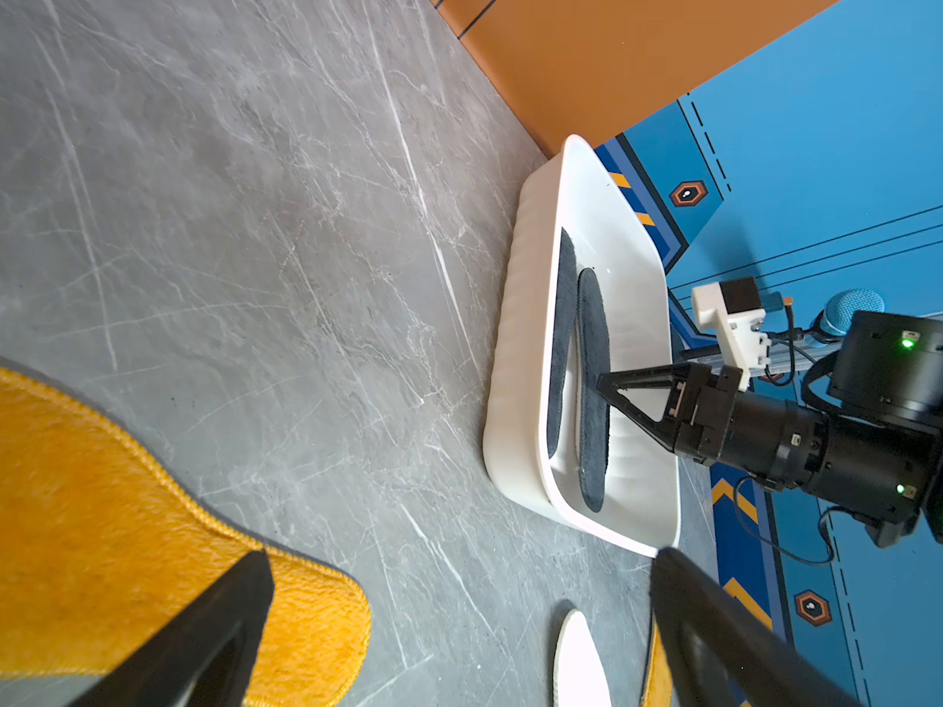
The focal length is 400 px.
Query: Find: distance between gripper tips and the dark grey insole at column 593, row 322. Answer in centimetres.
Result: 39.1cm
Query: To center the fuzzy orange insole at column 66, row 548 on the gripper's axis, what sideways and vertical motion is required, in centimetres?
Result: 15.0cm left; 4.2cm down
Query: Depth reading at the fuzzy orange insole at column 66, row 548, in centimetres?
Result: 14.9cm
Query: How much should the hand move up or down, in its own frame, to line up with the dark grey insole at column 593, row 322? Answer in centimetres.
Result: 9.1cm down
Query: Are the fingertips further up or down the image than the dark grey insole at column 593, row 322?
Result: down
